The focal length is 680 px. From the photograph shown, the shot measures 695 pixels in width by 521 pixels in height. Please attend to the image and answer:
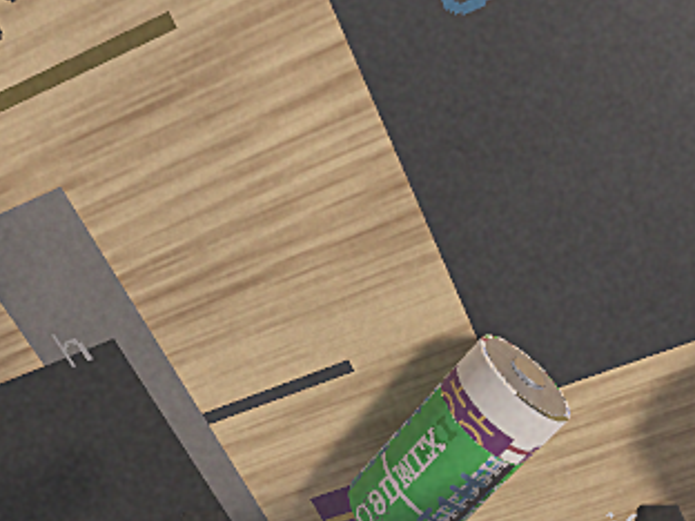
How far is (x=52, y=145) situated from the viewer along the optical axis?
6.25 inches

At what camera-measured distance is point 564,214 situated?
0.147 meters

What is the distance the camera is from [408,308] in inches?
6.30

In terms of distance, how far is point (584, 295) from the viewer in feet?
0.501

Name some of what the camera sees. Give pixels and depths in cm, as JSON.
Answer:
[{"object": "battery", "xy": [457, 450], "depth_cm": 14.2}]

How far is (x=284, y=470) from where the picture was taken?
18.1cm

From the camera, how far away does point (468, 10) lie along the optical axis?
0.136m
